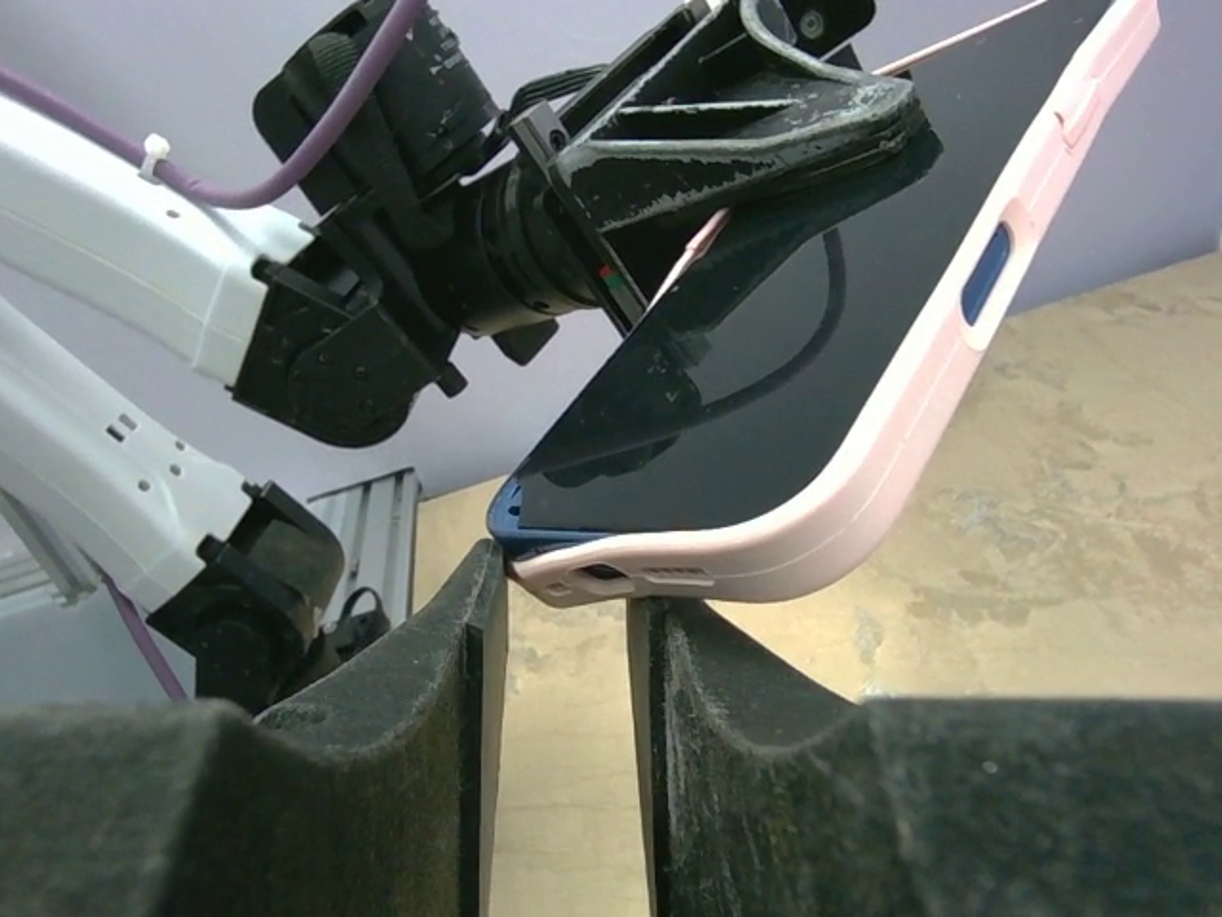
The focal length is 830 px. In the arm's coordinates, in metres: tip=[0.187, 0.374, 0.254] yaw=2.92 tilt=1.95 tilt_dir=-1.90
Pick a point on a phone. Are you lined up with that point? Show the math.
Phone: pixel (716, 478)
Where the gripper would land if lowered vertically: (569, 556)
Error right in the picture ~ 0.027 m
Error up in the picture ~ -0.035 m (measured in the arm's xy plane; from this camera angle, the point appears above the landing spot)
Picture right, in the arm's axes = (cos(yaw), sin(yaw)) = (cos(2.92), sin(2.92)) = (-0.976, 0.220)
Picture up, in the arm's axes = (-sin(yaw), cos(yaw)) = (-0.220, -0.976)
Move = error right * picture right + error up * picture up = 0.027 * (-0.976, 0.220) + (-0.035) * (-0.220, -0.976) = (-0.019, 0.040) m
Goal = tip + move = (0.187, 0.374) + (-0.019, 0.040) = (0.168, 0.414) m
Distance to move = sqrt((-0.019)**2 + 0.040**2) = 0.044 m
Lined up (within 0.02 m)? 0.044 >= 0.02, so no
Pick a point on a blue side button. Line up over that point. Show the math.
Blue side button: pixel (993, 258)
Where the gripper would land if lowered vertically: (569, 556)
Error right in the picture ~ 0.069 m
Error up in the picture ~ -0.016 m (measured in the arm's xy plane; from this camera angle, the point appears above the landing spot)
Picture right, in the arm's axes = (cos(yaw), sin(yaw)) = (cos(2.92), sin(2.92)) = (-0.976, 0.220)
Picture up, in the arm's axes = (-sin(yaw), cos(yaw)) = (-0.220, -0.976)
Move = error right * picture right + error up * picture up = 0.069 * (-0.976, 0.220) + (-0.016) * (-0.220, -0.976) = (-0.064, 0.031) m
Goal = tip + move = (0.187, 0.374) + (-0.064, 0.031) = (0.123, 0.405) m
Distance to move = sqrt((-0.064)**2 + 0.031**2) = 0.071 m
Lined up before the move (within 0.02 m)? 0.071 >= 0.02, so no
